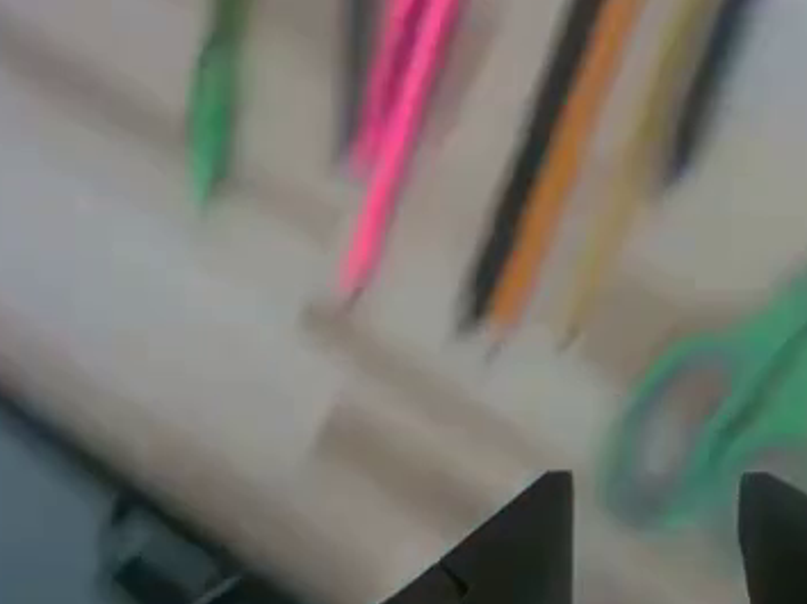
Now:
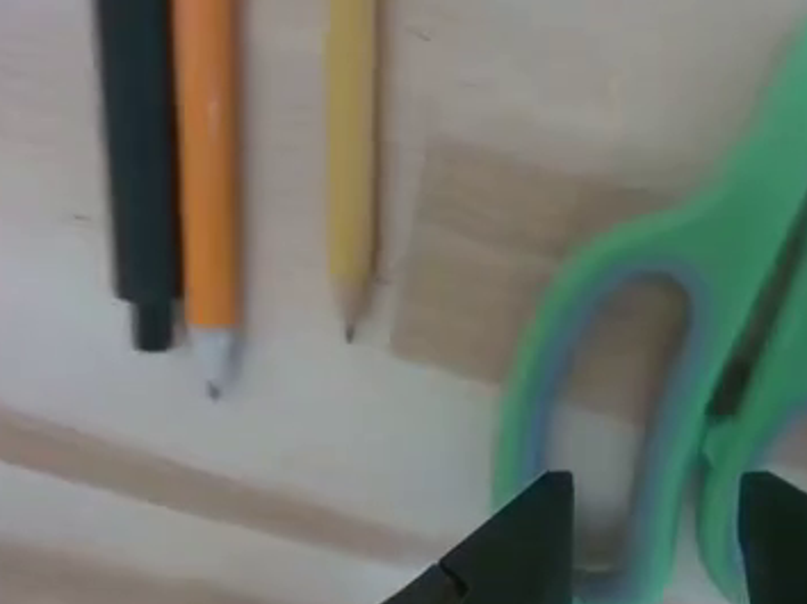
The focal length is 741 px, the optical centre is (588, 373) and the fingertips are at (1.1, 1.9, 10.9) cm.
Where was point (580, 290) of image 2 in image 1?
[676, 355]
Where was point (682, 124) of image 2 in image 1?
[742, 292]
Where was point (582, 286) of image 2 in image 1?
[678, 353]
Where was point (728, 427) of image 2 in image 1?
[739, 442]
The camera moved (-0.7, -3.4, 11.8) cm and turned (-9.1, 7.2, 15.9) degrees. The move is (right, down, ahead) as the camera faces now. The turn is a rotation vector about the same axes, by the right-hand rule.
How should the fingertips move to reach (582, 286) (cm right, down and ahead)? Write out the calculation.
In image 1: (678, 353)
Lens distortion: small
Without the rotation = (678, 353) rotated by (9.1, -7.2, -15.9) degrees = (561, 224)
Parallax in y = 224 - 286 = -62 px
Pixels from centre = 224 - 373 = -149 px
Depth = (focal length * move down - pixels from centre * move ahead) / parallax = (741 * (-3.4) - (-149) * 11.8) / (-62) = (-2519.4 - (-1758.2)) / (-62) = -761.2 / (-62) = 12.3 cm
Right of the camera = (x - centre x) * depth / focal length = (582 - 588) * 12.3 / 741 = -0.1 cm
Down from the camera = (y - centre y) * depth / focal length = (286 - 373) * 12.3 / 741 = -1.4 cm
From the fingertips = (right, down, depth) - fingertips = (-0.1, -1.4, 12.3) - (1.1, 1.9, 10.9) = (-1.2, -3.3, 1.4) cm
Is that point where the fingertips would close? no
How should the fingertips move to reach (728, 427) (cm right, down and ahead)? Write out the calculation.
In image 1: (739, 442)
Lens distortion: small
Without the rotation = (739, 442) rotated by (9.1, -7.2, -15.9) degrees = (642, 295)
Parallax in y = 295 - 427 = -132 px
Pixels from centre = 295 - 373 = -78 px
Depth = (focal length * move down - pixels from centre * move ahead) / parallax = (741 * (-3.4) - (-78) * 11.8) / (-132) = (-2519.4 - (-920.4)) / (-132) = -1599 / (-132) = 12.1 cm
Right of the camera = (x - centre x) * depth / focal length = (728 - 588) * 12.1 / 741 = 2.3 cm
Down from the camera = (y - centre y) * depth / focal length = (427 - 373) * 12.1 / 741 = 0.9 cm
From the fingertips = (right, down, depth) - fingertips = (2.3, 0.9, 12.1) - (1.1, 1.9, 10.9) = (1.2, -1.0, 1.2) cm
Is that point where the fingertips would close? maybe
